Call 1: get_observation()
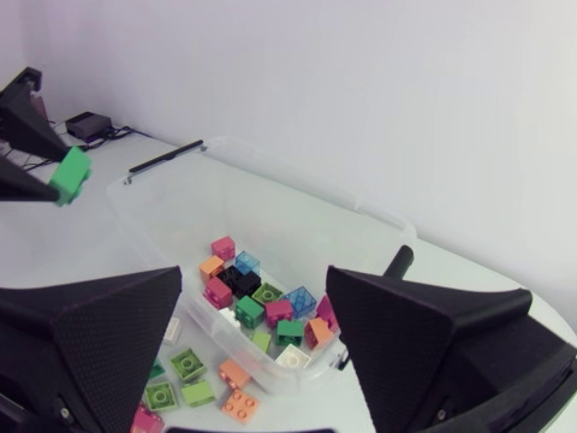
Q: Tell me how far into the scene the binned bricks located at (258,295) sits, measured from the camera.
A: 35.0 cm
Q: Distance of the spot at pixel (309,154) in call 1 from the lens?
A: 53.9 cm
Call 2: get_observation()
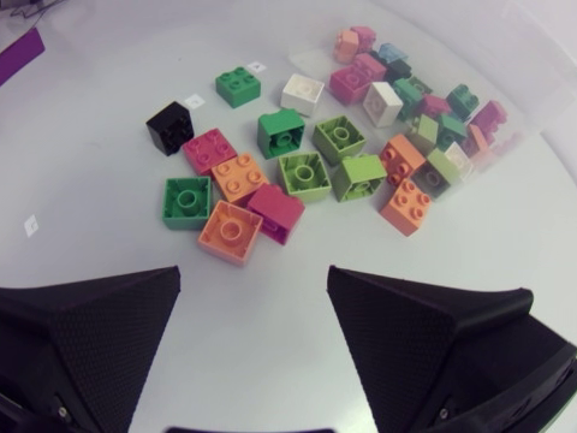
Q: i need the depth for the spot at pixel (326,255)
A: 19.4 cm
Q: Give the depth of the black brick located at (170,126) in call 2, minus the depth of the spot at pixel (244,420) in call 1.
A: -3.9 cm
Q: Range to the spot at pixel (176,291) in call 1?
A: 9.7 cm
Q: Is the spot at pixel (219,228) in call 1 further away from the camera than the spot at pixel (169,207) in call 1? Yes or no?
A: yes
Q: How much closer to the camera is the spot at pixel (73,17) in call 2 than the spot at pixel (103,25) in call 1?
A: 26.8 cm
